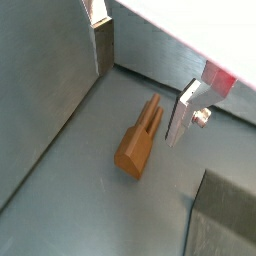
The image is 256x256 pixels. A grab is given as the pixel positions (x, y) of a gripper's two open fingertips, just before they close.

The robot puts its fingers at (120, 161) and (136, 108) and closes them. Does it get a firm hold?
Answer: No

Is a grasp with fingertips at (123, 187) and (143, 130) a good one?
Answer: Yes

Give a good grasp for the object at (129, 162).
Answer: [[114, 142], [153, 167]]

